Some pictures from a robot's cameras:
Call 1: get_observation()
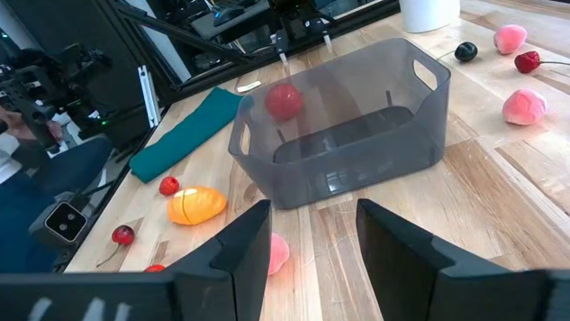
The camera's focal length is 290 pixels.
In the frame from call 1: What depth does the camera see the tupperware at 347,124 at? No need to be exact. ~15 in
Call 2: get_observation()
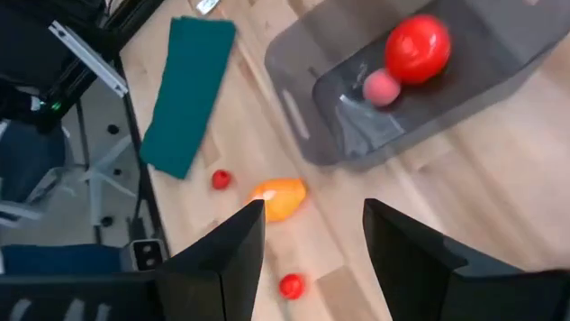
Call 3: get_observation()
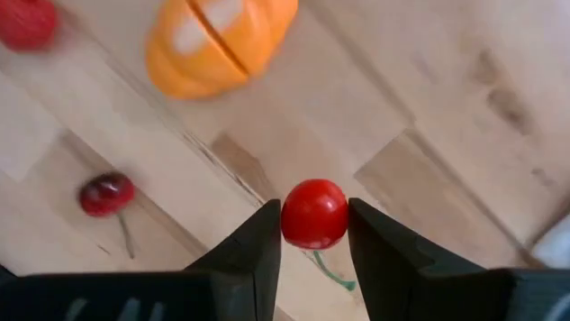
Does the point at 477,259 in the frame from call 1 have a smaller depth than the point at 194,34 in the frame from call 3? yes
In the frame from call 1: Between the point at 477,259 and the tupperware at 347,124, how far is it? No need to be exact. ~13 in
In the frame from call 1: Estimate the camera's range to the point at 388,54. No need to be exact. ~13 in
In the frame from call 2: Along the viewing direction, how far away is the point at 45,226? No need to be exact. ~90 in
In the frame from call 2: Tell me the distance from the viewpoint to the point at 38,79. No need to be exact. ~25 in
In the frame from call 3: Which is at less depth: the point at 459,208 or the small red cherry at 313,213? the small red cherry at 313,213
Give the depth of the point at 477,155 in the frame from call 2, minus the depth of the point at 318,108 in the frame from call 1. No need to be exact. -5 in
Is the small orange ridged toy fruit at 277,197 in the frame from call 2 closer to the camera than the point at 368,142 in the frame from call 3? no
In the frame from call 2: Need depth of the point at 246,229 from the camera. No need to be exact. ~3 in
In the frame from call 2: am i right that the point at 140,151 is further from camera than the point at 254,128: yes
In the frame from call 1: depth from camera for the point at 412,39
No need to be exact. ~20 in
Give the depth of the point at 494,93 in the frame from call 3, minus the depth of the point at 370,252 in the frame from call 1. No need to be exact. 2 in
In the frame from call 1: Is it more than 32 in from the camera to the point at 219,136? no
